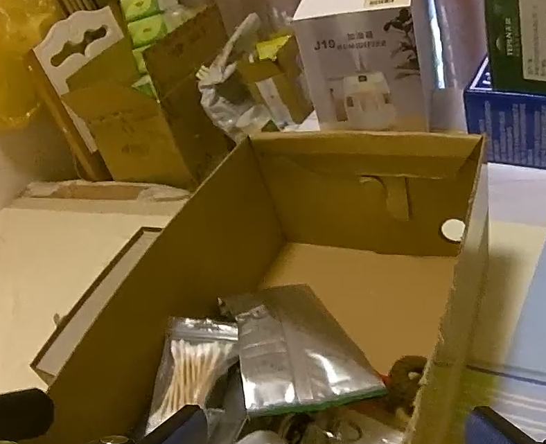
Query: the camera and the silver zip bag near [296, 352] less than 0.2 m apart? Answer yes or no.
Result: no
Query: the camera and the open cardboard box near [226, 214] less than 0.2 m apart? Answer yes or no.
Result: no
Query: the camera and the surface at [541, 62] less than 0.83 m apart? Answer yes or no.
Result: yes
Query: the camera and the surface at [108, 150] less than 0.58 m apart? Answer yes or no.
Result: no
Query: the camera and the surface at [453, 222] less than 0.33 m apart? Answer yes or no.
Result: no
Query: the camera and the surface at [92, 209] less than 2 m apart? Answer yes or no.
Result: yes
